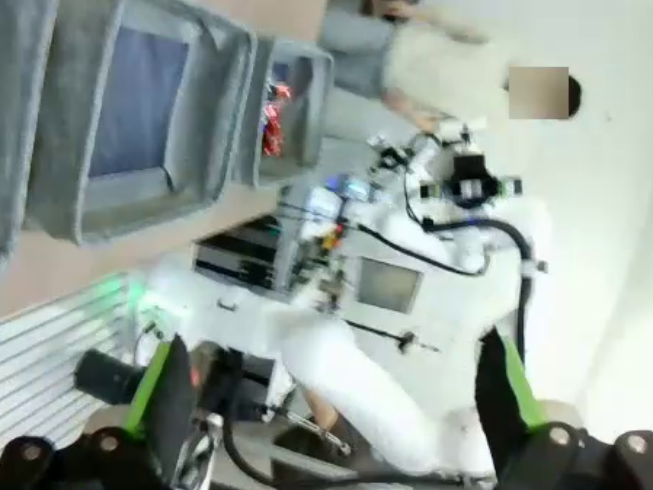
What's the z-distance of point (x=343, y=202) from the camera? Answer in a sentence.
From the viewpoint of this photo, point (x=343, y=202) is 7.6 feet away.
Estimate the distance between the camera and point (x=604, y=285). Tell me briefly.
In camera coordinates, point (x=604, y=285) has a depth of 12.2 feet.
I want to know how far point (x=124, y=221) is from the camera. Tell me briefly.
The depth at point (x=124, y=221) is 1.6 feet.
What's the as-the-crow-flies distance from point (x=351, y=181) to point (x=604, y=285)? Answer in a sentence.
Measured point to point, point (x=351, y=181) and point (x=604, y=285) are 8.0 feet apart.
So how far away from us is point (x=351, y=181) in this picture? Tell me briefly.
Point (x=351, y=181) appears at a camera distance of 8.4 feet.
